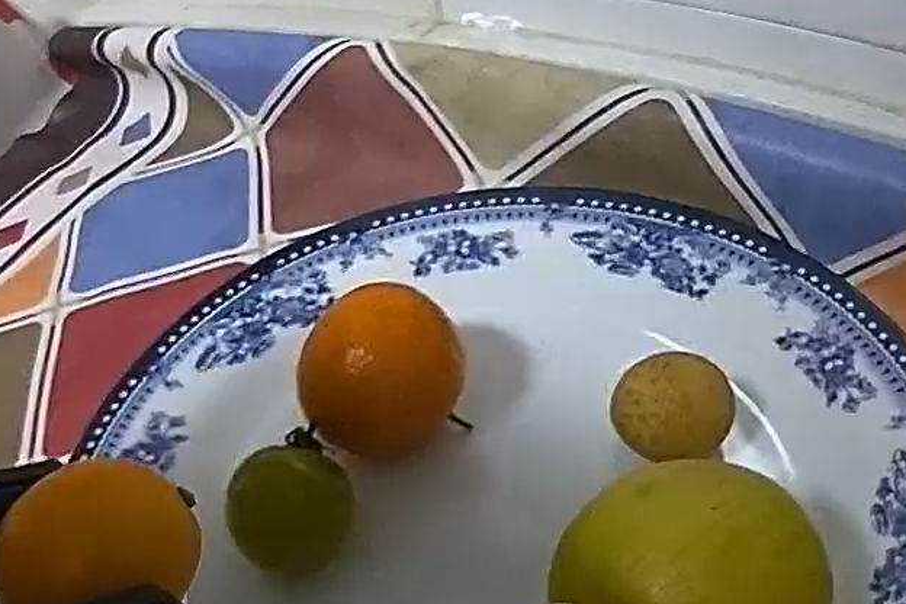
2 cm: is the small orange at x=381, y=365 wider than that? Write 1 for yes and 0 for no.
1
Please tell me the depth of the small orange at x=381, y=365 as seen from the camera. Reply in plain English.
About 19.3 cm from the camera.
